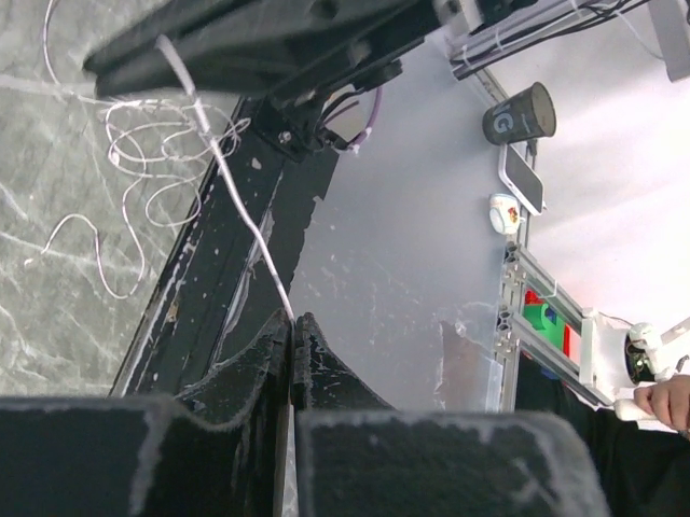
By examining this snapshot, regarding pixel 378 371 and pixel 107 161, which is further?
pixel 378 371

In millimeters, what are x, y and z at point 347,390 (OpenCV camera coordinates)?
(0, 23, 82)

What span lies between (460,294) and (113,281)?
47.8cm

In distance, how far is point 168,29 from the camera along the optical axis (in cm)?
14.5

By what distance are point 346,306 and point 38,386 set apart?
29.9 cm

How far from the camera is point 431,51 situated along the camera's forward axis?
720mm

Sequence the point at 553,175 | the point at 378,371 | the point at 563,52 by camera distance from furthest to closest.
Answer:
1. the point at 553,175
2. the point at 563,52
3. the point at 378,371

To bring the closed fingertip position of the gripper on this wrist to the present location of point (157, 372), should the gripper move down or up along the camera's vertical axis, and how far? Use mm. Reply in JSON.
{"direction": "down", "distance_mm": 72}

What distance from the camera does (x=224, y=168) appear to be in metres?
0.423

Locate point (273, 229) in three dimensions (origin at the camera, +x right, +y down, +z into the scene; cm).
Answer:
(-7.1, -2.8, 45.5)

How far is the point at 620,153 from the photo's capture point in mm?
1140

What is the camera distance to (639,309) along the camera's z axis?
1.816m

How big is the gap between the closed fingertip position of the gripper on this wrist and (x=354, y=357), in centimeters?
37.1

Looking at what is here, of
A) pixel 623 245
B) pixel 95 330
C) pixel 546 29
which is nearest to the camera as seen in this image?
pixel 95 330

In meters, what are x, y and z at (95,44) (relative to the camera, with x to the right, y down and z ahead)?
(-0.201, -0.173, 0.361)

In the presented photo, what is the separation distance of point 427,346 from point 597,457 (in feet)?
2.089

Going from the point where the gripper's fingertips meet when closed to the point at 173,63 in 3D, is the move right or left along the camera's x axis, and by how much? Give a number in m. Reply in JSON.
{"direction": "left", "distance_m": 0.041}

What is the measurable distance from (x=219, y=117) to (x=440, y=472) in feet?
1.466

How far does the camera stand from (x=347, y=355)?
0.501 metres

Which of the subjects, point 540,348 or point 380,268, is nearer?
point 380,268

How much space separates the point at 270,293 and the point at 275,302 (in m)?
0.010

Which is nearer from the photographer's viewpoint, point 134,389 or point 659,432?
point 134,389

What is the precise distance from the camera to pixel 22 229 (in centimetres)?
30.6

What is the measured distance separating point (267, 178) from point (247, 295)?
12.2 centimetres

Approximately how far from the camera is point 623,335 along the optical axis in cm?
90.0

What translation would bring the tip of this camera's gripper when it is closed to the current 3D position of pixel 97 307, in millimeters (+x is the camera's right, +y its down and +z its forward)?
(-169, 18, 186)

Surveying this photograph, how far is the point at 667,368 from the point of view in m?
0.853
